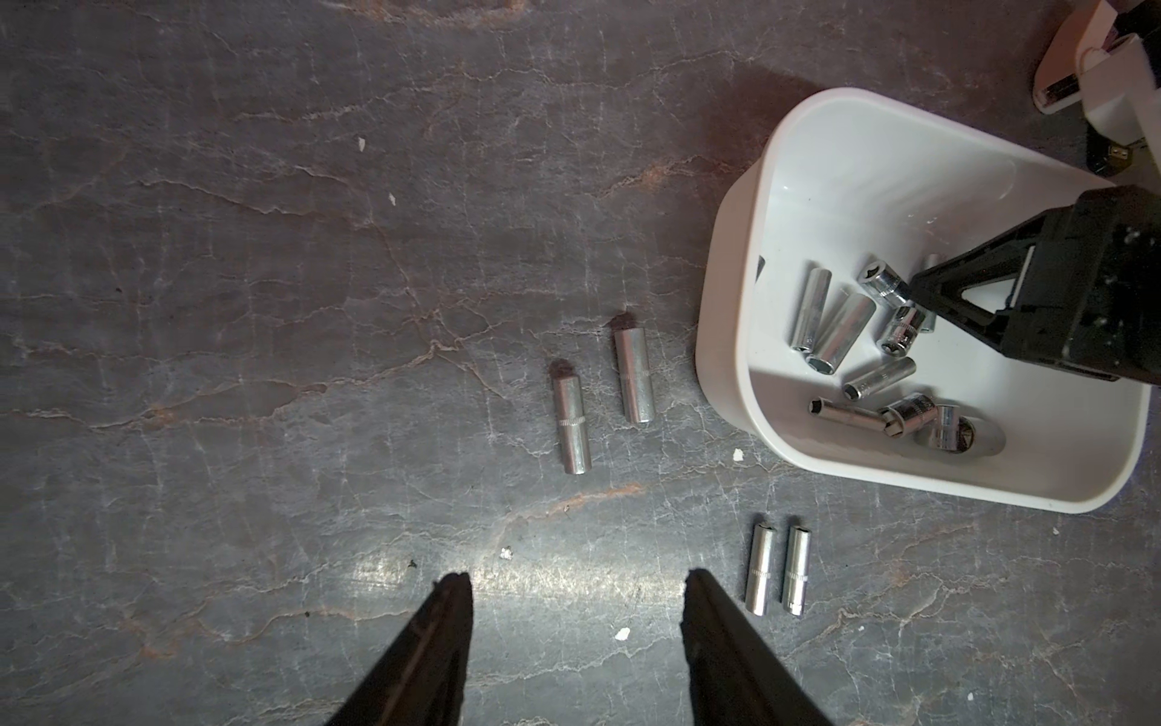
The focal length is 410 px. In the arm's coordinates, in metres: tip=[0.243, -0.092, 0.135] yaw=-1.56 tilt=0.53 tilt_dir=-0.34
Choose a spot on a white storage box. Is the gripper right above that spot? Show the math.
White storage box: pixel (872, 179)
Going straight down, the gripper lands at: (530, 467)
Offset right in the picture ~ 0.195 m
Offset up in the picture ~ 0.151 m
Picture right, in the arm's axes = (cos(yaw), sin(yaw)) = (cos(-1.56), sin(-1.56)) = (0.011, -1.000)
Picture up, in the arm's axes = (-sin(yaw), cos(yaw)) = (1.000, 0.011)
Move = offset right * picture right + offset up * picture up = 0.195 * (0.011, -1.000) + 0.151 * (1.000, 0.011) = (0.153, -0.193) m
Target = tip + move = (0.243, -0.092) + (0.153, -0.193) = (0.396, -0.285) m
Distance to move = sqrt(0.153**2 + (-0.193)**2) = 0.246 m
Lined up (within 0.02 m)? 0.246 >= 0.02, so no
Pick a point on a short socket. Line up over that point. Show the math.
Short socket: pixel (880, 281)
Going straight down, the gripper lands at: (530, 467)
Offset right in the picture ~ 0.213 m
Offset up in the picture ~ 0.100 m
Picture right, in the arm's axes = (cos(yaw), sin(yaw)) = (cos(-1.56), sin(-1.56)) = (0.011, -1.000)
Picture up, in the arm's axes = (-sin(yaw), cos(yaw)) = (1.000, 0.011)
Move = offset right * picture right + offset up * picture up = 0.213 * (0.011, -1.000) + 0.100 * (1.000, 0.011) = (0.102, -0.212) m
Target = tip + move = (0.243, -0.092) + (0.102, -0.212) = (0.345, -0.304) m
Distance to move = sqrt(0.102**2 + (-0.212)**2) = 0.235 m
Already lined up (within 0.02 m)? 0.235 >= 0.02, so no
